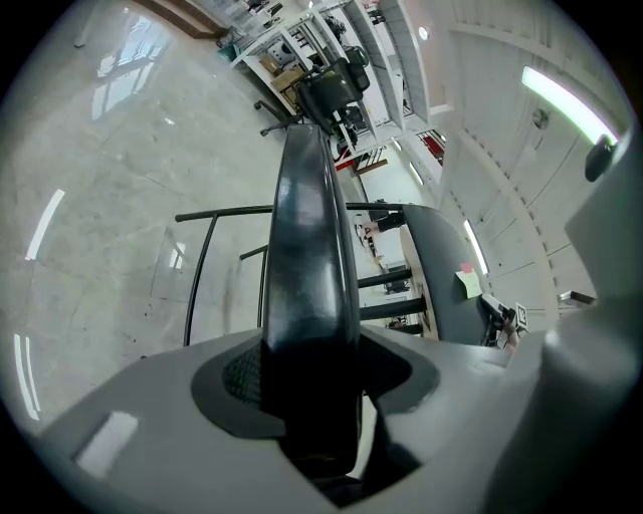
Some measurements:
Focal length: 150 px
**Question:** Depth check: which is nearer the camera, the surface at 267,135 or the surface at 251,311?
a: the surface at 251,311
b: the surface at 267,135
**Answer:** a: the surface at 251,311

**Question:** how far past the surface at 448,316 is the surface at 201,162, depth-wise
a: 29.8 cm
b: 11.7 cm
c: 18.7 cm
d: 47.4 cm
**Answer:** a: 29.8 cm

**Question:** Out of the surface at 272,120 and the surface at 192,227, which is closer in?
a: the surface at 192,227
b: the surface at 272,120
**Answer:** a: the surface at 192,227

